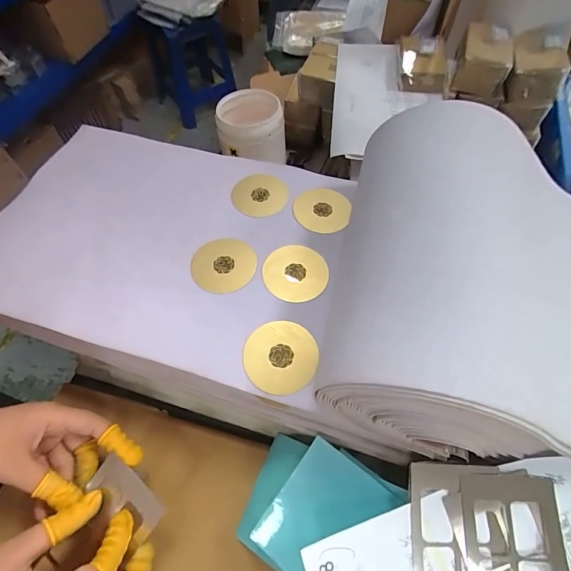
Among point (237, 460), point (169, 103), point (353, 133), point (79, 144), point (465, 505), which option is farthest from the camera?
point (169, 103)

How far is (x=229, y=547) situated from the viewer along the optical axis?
297 mm

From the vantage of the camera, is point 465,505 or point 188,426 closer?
point 465,505

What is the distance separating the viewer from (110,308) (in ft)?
0.995

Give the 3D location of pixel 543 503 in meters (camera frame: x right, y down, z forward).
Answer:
(0.180, 0.152, 0.242)

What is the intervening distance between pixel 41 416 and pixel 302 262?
9.93 inches

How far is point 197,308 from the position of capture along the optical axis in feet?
0.993

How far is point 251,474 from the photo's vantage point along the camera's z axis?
32.1cm

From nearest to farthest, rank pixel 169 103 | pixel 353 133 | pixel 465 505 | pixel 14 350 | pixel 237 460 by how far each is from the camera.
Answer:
pixel 465 505, pixel 237 460, pixel 353 133, pixel 14 350, pixel 169 103

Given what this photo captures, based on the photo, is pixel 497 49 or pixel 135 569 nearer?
pixel 135 569

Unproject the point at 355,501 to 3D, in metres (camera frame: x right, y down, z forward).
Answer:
(0.052, 0.161, 0.259)

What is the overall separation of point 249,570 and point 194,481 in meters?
0.085

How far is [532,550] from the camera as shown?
23.7 centimetres

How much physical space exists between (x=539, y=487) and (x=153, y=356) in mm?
298

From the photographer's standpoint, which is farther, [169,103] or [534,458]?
[169,103]

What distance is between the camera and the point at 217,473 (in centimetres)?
32.6

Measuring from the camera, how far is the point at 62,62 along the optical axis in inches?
54.44

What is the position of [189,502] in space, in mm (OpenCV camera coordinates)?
(-87, 197, 315)

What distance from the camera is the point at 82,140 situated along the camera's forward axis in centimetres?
42.3

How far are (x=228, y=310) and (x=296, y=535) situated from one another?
0.180 m

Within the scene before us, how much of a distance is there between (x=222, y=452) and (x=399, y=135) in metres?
0.343

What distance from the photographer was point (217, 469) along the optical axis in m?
0.328

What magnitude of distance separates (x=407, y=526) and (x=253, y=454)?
0.489ft
